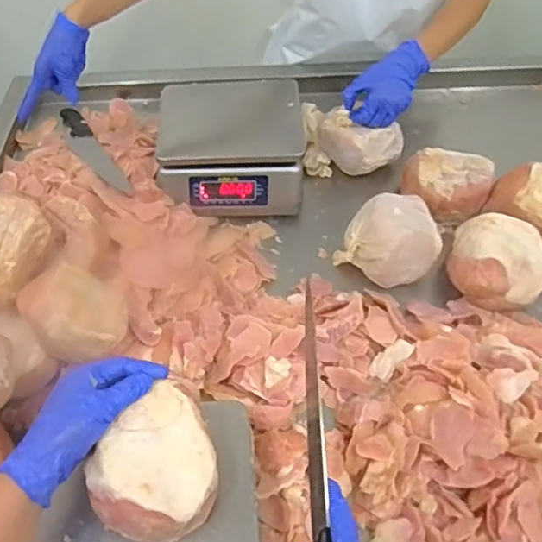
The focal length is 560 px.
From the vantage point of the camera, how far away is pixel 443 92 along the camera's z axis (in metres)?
1.110

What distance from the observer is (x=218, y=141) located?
99.7 centimetres

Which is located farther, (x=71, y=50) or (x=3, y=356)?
(x=71, y=50)

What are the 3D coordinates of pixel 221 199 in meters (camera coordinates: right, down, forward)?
(-0.085, -0.112, 0.893)

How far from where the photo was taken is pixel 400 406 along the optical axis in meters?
0.704

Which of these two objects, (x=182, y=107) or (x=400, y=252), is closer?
(x=400, y=252)

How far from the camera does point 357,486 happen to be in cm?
65.8

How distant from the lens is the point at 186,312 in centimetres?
78.3

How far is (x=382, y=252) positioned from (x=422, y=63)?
339 millimetres

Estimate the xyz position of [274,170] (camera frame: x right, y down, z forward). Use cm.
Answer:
(-0.3, -15.4, 88.0)

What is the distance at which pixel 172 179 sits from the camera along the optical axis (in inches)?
34.53

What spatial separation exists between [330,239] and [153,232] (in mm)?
278

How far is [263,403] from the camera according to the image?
694 millimetres

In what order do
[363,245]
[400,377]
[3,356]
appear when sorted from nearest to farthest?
1. [3,356]
2. [400,377]
3. [363,245]

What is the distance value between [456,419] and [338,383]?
0.138m

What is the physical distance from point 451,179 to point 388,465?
0.452m

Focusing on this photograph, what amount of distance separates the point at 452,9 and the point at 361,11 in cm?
14.5

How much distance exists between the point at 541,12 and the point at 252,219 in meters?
1.155

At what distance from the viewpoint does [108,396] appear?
0.478 metres

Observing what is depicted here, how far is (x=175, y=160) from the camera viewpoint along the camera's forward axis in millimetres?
862

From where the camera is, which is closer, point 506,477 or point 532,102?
point 506,477

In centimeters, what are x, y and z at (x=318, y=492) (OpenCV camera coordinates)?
(3.7, 19.0, 49.4)

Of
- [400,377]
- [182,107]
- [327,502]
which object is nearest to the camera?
[327,502]
